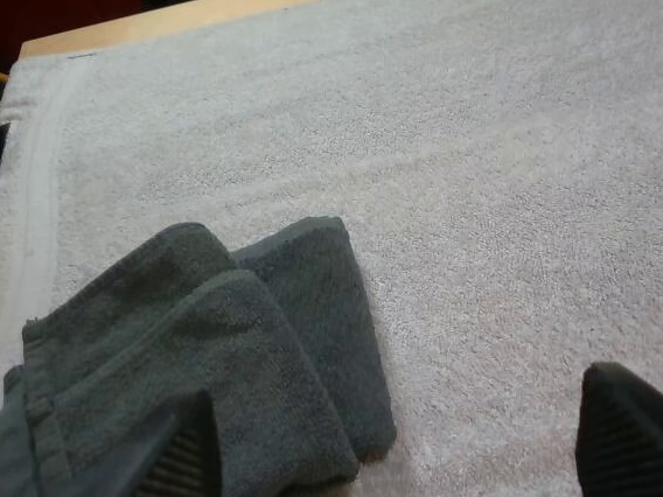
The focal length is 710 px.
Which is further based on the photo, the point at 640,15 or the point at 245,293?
the point at 640,15

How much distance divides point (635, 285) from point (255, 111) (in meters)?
0.248

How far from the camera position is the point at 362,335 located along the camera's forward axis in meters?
0.293

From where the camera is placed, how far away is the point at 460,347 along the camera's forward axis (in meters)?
0.298

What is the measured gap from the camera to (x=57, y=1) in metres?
0.879

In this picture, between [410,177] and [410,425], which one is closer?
[410,425]

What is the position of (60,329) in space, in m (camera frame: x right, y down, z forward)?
(-0.121, 0.036, 0.324)

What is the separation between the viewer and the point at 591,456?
9.8 centimetres

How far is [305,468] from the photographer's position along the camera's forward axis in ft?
0.841

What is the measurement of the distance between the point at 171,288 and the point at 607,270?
191 mm

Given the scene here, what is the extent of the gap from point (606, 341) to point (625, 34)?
0.223m

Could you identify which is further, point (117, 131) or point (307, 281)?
point (117, 131)

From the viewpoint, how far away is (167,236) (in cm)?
31.7

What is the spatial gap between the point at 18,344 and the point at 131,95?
20.0 centimetres

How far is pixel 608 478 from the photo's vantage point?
93 millimetres

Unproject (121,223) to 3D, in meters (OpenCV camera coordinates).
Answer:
(-0.114, -0.014, 0.395)

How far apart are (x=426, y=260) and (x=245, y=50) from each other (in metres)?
0.235

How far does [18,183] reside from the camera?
17.20 inches

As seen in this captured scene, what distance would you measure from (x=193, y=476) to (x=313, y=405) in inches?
6.78

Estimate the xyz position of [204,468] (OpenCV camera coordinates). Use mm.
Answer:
(-17, 30, 99)

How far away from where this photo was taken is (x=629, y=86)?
389 millimetres
